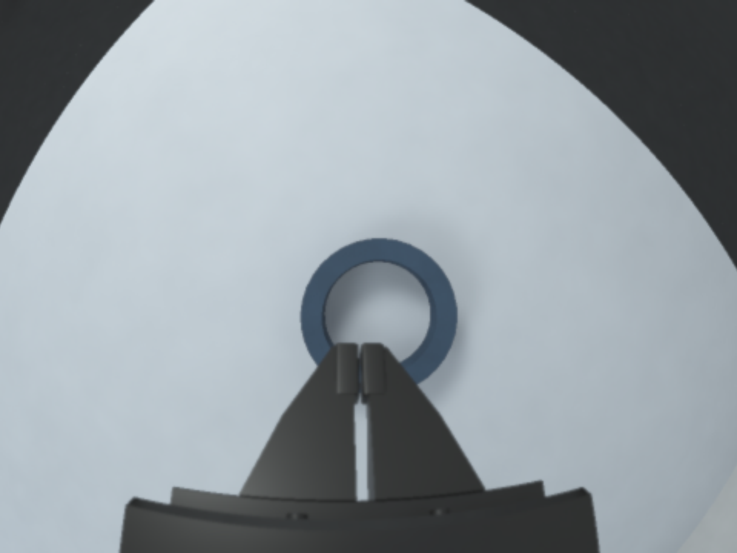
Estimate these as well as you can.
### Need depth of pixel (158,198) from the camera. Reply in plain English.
Pixel (158,198) appears at a camera distance of 26.3 cm.

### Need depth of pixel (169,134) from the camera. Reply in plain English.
Pixel (169,134) appears at a camera distance of 26.4 cm.

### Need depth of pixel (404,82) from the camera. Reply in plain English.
Pixel (404,82) appears at a camera distance of 27.0 cm.

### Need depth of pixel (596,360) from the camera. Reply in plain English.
Pixel (596,360) appears at a camera distance of 26.8 cm.

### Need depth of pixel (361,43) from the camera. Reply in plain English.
Pixel (361,43) appears at a camera distance of 27.0 cm.

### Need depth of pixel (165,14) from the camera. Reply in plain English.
Pixel (165,14) appears at a camera distance of 26.7 cm.

